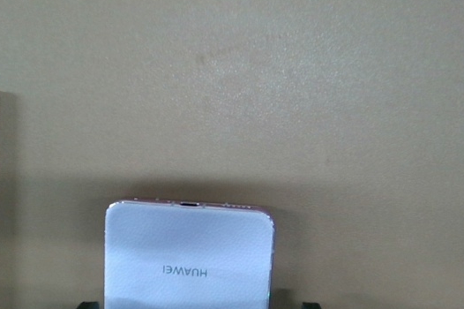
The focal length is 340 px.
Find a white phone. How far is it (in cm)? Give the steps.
Position in the image: (189, 265)
Edges: (105, 289), (268, 298)
Span in pixels = √((268 − 105)² + (298 − 289)²) = 163 px
Actual span ≈ 7.2 cm
Depth = focal length × actual span / span in pixels = 340 × 7.2 / 163 = 15.0 cm
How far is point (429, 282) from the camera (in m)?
0.16
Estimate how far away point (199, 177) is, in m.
0.16
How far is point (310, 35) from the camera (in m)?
0.15
